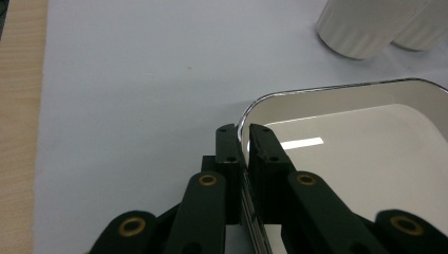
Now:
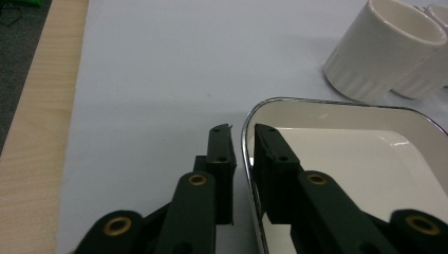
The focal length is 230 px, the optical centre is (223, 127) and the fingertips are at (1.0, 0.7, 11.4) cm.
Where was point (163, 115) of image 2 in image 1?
[141, 95]
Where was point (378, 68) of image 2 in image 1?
[376, 17]
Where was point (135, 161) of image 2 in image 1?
[114, 146]
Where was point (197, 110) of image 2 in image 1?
[178, 86]
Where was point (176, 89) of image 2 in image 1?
[154, 65]
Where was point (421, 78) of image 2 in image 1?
[426, 26]
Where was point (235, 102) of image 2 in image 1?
[220, 73]
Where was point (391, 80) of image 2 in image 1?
[391, 31]
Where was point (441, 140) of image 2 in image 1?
out of view
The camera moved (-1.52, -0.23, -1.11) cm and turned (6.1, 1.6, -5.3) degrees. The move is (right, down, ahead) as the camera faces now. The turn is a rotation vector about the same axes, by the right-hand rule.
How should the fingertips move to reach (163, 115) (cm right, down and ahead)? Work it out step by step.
In image 1: (141, 95)
Lens distortion: small
Without the rotation = (141, 95) rotated by (-6.1, -1.6, 5.3) degrees = (137, 112)
Disparity in x = 137 − 163 = -26 px
Pixels from centre = 137 − 223 = -86 px
Depth = (focal length × move right − pixels from centre × move ahead) ÷ disparity = (230 × (-1.52) − (-86) × (-1.11)) ÷ (-26) = (-349.6 − 95.46) ÷ (-26) = -445.06 ÷ (-26) = 17.1 cm
Right of the camera = (x − centre x) × depth ÷ focal length = (163 − 223) × 17.1 ÷ 230 = -4.5 cm
Down from the camera = (y − centre y) × depth ÷ focal length = (115 − 127) × 17.1 ÷ 230 = -0.9 cm
From the fingertips = (right, down, depth) − fingertips = (-4.5, -0.9, 17.1) − (1.0, 0.7, 11.4) = (-5.5, -1.6, 5.7) cm
Between the fingers? no
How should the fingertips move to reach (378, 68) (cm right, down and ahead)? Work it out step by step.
In image 1: (376, 17)
Lens distortion: small
Without the rotation = (376, 17) rotated by (-6.1, -1.6, 5.3) degrees = (369, 61)
Disparity in x = 369 − 378 = -9 px, too small to triangulate
Depth ≈ 18.4 cm
Right of the camera ≈ 12.6 cm
Down from the camera ≈ -4.8 cm
From the fingertips = (right, down, depth) − fingertips = (12.6, -4.8, 18.4) − (1.0, 0.7, 11.4) = (11.6, -5.5, 7.0) cm
Between the fingers? no
